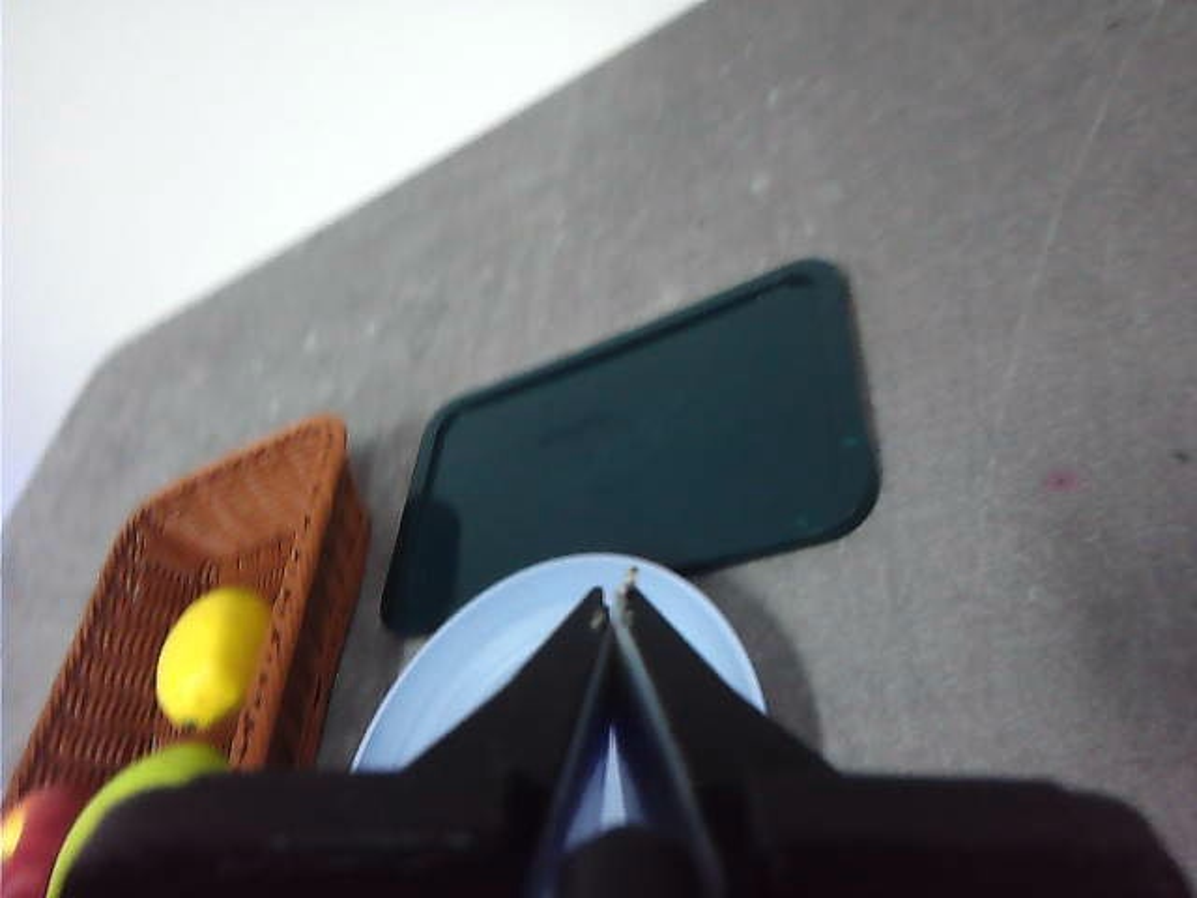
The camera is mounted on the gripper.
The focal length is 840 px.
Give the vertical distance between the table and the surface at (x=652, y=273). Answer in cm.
0 centimetres
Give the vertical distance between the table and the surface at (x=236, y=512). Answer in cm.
4 centimetres
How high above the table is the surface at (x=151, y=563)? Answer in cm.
5 centimetres
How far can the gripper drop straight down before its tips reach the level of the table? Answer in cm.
19 centimetres
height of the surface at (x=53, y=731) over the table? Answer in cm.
6 centimetres
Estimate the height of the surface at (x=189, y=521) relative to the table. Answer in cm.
4 centimetres
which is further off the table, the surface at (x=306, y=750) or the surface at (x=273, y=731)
The surface at (x=273, y=731)
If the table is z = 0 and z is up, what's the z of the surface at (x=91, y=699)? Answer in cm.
5 centimetres
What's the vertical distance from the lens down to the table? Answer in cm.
29 centimetres
